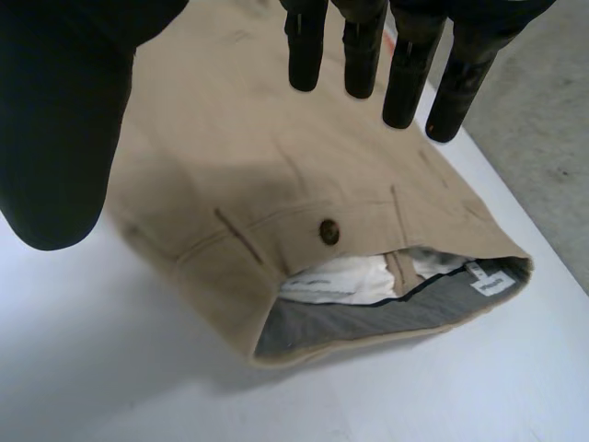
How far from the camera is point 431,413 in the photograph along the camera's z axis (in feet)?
0.793

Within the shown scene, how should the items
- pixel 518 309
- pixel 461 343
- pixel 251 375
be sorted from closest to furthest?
1. pixel 251 375
2. pixel 461 343
3. pixel 518 309

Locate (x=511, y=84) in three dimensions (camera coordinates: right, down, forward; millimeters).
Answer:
(363, -221, 592)

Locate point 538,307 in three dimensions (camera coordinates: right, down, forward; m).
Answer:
(0.294, 0.106, 0.426)

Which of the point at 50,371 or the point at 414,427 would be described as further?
the point at 414,427

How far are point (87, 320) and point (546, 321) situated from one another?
1.539ft

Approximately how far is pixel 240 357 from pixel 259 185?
0.111 metres

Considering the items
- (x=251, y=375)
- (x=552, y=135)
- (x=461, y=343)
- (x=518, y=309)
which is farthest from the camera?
(x=552, y=135)

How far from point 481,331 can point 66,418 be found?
0.322 metres

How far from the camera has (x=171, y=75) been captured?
0.264 metres

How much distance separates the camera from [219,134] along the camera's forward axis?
256 millimetres

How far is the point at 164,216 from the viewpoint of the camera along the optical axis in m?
0.200

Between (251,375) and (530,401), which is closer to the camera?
(251,375)

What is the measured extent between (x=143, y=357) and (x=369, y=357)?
0.143 meters

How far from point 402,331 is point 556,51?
0.548m

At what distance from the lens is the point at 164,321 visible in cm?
17.7

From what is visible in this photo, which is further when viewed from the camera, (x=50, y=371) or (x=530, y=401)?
(x=530, y=401)

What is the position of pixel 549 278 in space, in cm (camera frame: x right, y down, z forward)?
(35.8, 8.4, 49.7)

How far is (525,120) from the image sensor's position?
23.00 inches

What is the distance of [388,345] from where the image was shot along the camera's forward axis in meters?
0.254

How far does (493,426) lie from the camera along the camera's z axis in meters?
0.269

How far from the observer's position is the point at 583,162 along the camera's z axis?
1.769 feet

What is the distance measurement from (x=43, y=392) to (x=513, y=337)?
38.3 cm
